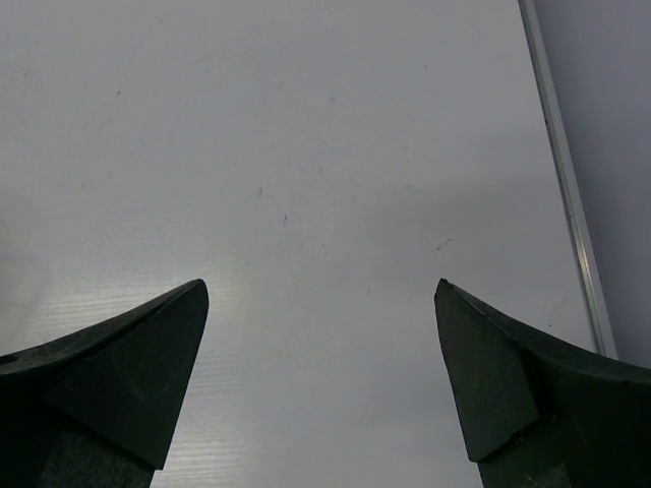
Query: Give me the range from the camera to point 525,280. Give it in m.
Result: 0.370 m.
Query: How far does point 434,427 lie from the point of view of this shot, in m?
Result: 0.343 m.
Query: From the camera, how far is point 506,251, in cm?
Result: 37.5 cm.
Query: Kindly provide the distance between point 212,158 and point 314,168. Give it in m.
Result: 0.101 m.
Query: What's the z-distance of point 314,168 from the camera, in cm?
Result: 39.0 cm.
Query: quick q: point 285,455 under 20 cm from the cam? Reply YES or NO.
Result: NO.
